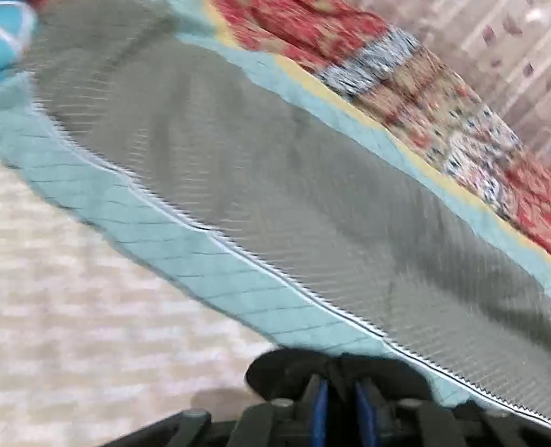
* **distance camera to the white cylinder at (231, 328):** No white cylinder in view.
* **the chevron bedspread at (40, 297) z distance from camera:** 12 in.
